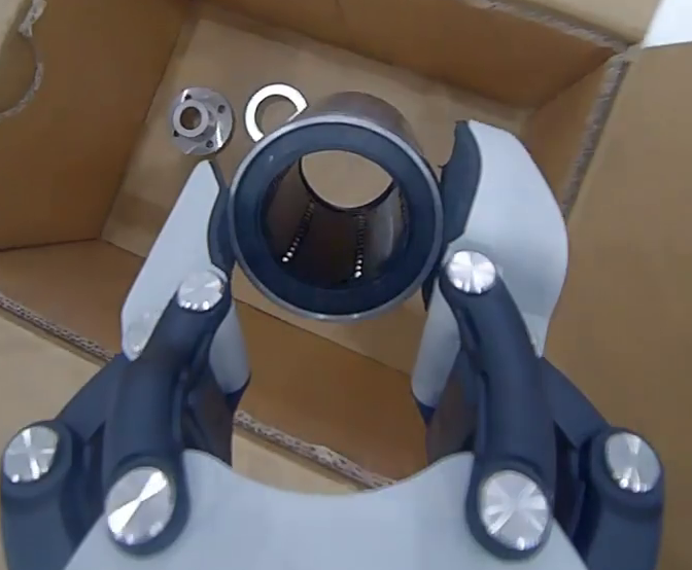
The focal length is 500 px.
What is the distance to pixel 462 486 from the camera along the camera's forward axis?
2.74 inches

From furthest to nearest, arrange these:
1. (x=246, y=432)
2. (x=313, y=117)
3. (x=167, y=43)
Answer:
(x=167, y=43), (x=246, y=432), (x=313, y=117)

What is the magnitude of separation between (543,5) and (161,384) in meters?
0.22

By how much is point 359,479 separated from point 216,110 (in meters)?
0.28

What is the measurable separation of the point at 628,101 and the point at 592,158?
0.03 m

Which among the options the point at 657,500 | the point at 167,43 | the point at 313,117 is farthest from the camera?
the point at 167,43

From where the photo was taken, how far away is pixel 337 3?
26.9cm

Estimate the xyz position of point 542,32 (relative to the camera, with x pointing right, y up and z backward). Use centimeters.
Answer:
(9.3, 11.8, -21.3)

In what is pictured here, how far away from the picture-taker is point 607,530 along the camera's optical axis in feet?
0.23

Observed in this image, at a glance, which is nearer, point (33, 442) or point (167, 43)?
point (33, 442)

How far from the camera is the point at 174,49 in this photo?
0.38 metres

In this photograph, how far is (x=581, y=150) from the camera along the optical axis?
228 millimetres

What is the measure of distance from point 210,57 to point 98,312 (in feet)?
0.71

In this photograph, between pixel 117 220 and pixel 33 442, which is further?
pixel 117 220

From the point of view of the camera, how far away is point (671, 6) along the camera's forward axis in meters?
0.33

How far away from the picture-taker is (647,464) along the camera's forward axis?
77 mm

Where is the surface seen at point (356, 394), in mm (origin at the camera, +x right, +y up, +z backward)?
(5, -67, -331)

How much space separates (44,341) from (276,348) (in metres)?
0.14

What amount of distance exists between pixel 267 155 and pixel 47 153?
285 millimetres

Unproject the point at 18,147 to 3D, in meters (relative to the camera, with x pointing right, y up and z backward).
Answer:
(-0.205, 0.082, -0.291)

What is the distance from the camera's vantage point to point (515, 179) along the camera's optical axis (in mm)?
100

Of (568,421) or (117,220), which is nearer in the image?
(568,421)

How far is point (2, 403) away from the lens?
258 mm
